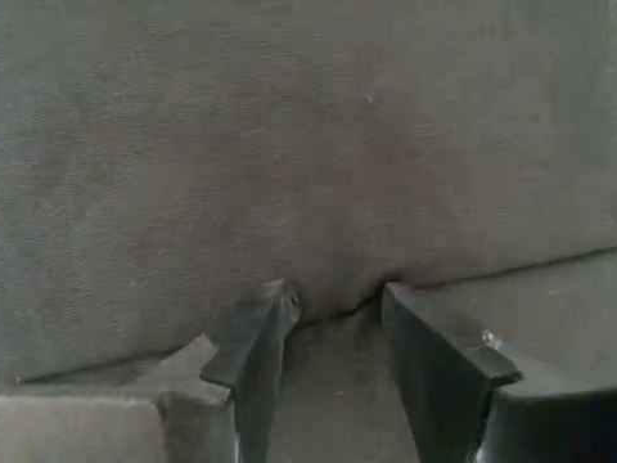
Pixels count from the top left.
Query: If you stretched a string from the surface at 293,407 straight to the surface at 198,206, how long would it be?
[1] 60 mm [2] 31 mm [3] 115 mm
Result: 1
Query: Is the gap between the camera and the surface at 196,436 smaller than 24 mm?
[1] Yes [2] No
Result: 2
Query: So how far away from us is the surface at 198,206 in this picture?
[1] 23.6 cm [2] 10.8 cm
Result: 2
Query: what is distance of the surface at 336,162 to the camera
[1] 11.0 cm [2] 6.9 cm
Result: 1
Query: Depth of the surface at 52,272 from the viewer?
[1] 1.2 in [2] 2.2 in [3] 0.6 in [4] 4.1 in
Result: 4
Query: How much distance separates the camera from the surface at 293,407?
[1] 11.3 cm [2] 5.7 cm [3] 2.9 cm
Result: 1
